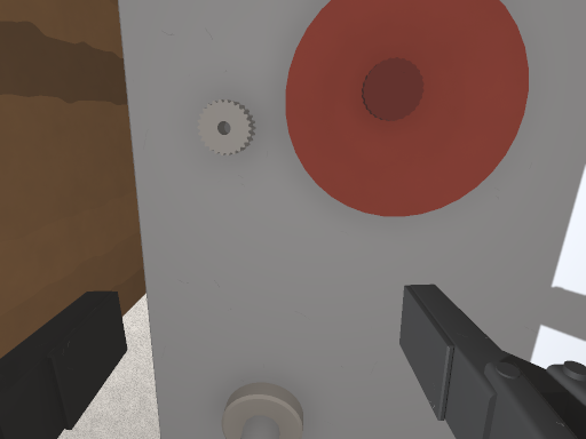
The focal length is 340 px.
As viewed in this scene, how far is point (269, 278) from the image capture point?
0.339 metres

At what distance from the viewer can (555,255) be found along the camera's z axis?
0.312 m

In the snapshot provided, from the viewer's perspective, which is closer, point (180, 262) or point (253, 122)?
point (253, 122)

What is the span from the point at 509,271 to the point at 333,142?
8.13 inches

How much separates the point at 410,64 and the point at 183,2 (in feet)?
0.615

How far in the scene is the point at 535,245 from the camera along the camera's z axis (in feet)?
1.019

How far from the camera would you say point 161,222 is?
0.330 m

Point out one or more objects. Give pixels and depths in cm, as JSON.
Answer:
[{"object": "gear", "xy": [218, 130], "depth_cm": 28.0}, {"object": "cap", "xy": [393, 89], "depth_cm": 26.8}, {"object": "plate", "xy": [444, 121], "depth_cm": 28.2}]

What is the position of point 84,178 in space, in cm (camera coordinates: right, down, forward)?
(-40.4, -7.9, 65.7)

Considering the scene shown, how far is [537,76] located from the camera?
272 millimetres

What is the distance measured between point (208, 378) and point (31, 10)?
0.599m

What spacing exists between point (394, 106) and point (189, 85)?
0.568 ft

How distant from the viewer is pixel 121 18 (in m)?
0.281

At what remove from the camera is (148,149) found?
12.22 inches

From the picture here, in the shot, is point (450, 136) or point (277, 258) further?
point (277, 258)

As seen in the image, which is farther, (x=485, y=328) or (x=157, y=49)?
(x=485, y=328)

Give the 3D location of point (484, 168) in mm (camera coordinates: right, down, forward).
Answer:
(156, -42, 277)

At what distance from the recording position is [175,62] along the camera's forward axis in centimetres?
28.8
